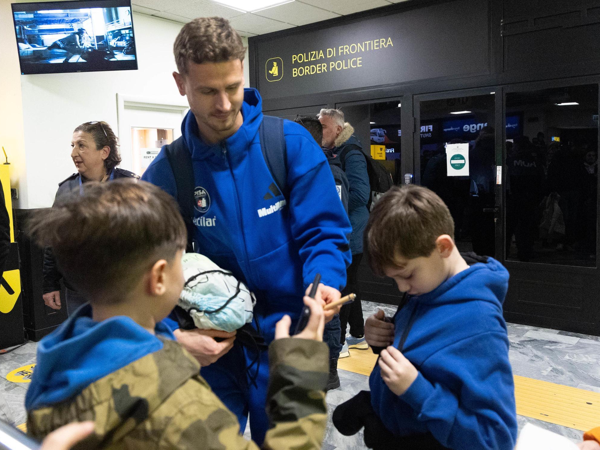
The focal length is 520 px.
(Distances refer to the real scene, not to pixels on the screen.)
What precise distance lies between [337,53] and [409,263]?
5.04 m

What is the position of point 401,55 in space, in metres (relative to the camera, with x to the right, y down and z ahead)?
(1.04, -1.73, 5.35)

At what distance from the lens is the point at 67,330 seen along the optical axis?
0.83 metres

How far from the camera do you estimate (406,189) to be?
1.27m

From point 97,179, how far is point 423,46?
11.7 ft

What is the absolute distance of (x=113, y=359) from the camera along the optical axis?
0.75 m

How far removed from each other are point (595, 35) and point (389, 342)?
4023mm

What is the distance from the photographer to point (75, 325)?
829mm

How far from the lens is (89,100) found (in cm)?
502

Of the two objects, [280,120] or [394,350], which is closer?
[394,350]

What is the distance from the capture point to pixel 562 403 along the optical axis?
312 cm

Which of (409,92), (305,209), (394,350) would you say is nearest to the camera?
(394,350)

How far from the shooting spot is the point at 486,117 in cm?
488

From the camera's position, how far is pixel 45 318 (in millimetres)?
4601

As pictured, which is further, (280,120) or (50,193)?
(50,193)

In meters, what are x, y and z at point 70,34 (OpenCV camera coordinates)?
(-1.97, -1.64, 4.46)

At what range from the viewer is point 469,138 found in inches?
197

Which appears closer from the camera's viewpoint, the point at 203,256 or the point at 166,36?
the point at 203,256

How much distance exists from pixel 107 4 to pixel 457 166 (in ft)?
11.5

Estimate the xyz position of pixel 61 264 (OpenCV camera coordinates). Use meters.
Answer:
(-0.38, 0.06, 0.84)

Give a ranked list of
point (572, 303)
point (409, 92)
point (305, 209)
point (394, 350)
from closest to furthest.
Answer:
point (394, 350), point (305, 209), point (572, 303), point (409, 92)

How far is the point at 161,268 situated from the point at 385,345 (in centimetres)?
71

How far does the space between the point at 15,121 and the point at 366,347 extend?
11.9 feet
